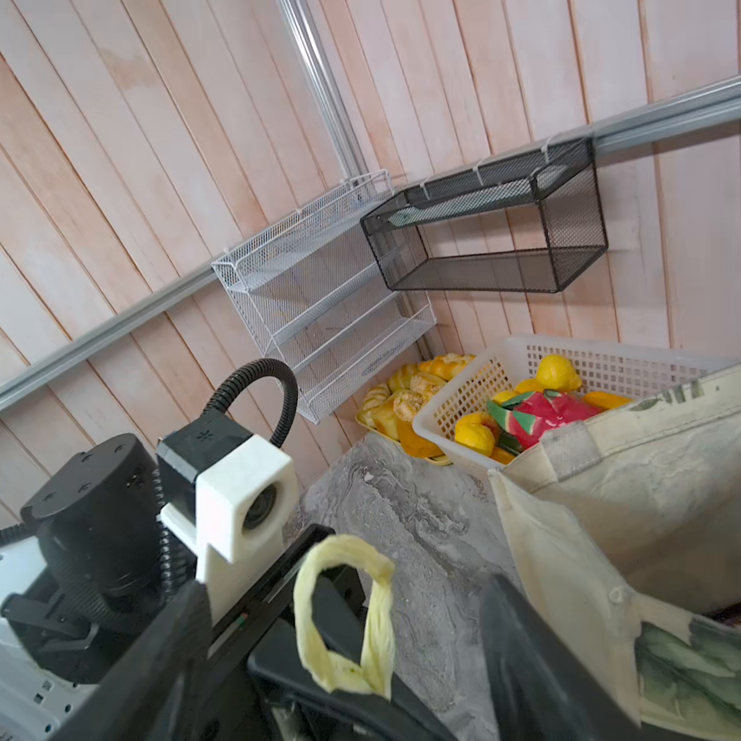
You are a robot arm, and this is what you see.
Taking rightward in the camera view as positive, is the sideways position of the cream canvas tote @ 737,481 minus that of the gripper negative or positive?
Answer:
positive
If I draw an arrow from the cream canvas tote @ 737,481 to the gripper, does it point left or right?
Answer:
left
